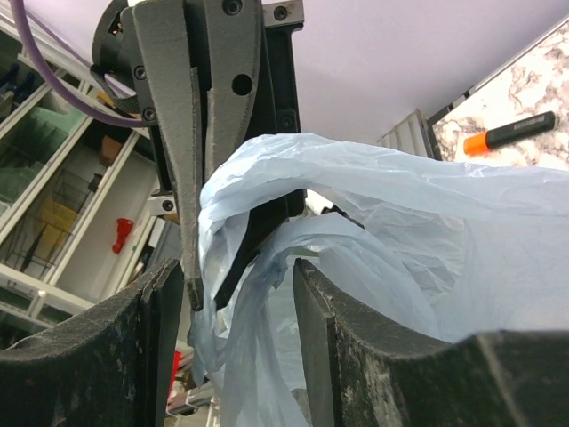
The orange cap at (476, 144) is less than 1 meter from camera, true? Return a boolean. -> True
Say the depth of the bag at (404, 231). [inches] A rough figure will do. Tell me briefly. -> The estimated depth of the bag at (404, 231) from the camera is 6 inches.
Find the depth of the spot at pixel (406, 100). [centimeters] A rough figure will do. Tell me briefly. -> The spot at pixel (406, 100) sits 70 centimeters from the camera.
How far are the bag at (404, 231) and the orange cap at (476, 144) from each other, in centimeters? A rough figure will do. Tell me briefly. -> The estimated distance from the orange cap at (476, 144) to the bag at (404, 231) is 44 centimeters.
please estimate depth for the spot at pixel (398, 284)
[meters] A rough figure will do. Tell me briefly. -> The spot at pixel (398, 284) lies at roughly 0.15 meters from the camera.
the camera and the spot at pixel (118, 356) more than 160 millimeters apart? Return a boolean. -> False
